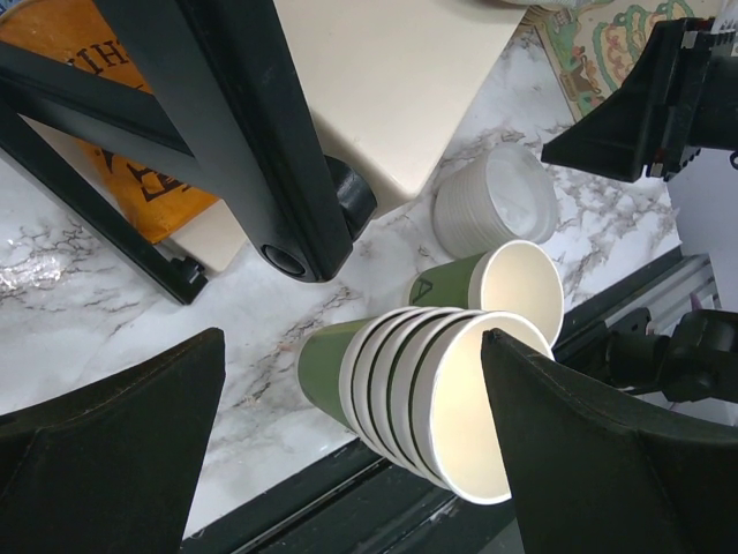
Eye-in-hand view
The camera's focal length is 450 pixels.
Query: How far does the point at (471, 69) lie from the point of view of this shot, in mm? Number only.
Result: 134
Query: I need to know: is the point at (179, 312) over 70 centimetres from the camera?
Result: no
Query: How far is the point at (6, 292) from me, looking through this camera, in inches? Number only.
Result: 10.0
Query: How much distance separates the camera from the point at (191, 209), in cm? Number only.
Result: 26.0
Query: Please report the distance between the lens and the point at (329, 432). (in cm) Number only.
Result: 35.4
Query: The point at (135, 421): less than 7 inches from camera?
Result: yes
